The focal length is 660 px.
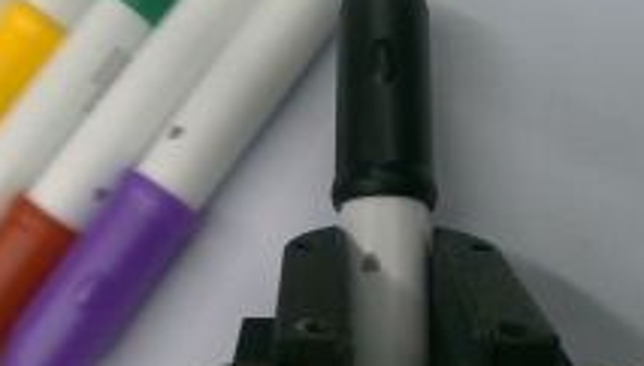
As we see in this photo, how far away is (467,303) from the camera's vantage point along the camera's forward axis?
79mm

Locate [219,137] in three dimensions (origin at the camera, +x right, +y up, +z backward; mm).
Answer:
(-19, 8, -124)

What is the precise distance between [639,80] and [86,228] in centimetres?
10.7

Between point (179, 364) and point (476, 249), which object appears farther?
point (179, 364)

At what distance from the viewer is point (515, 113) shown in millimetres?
126

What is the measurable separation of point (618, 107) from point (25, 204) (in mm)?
113

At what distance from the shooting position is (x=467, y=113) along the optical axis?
0.128 m

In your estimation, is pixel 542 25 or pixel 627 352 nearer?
pixel 627 352

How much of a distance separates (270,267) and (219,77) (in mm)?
38

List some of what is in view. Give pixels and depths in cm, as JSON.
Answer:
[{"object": "purple marker", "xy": [119, 264], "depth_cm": 11.9}]

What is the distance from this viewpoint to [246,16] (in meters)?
0.133

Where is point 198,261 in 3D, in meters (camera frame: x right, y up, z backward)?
(-0.025, -0.016, -0.129)

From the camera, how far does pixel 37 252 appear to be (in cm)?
12.3

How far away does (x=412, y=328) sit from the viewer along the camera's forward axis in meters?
0.090

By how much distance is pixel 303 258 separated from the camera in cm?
9.2

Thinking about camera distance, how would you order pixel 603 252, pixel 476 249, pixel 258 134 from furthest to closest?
pixel 258 134
pixel 603 252
pixel 476 249

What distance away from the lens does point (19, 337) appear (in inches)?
4.60
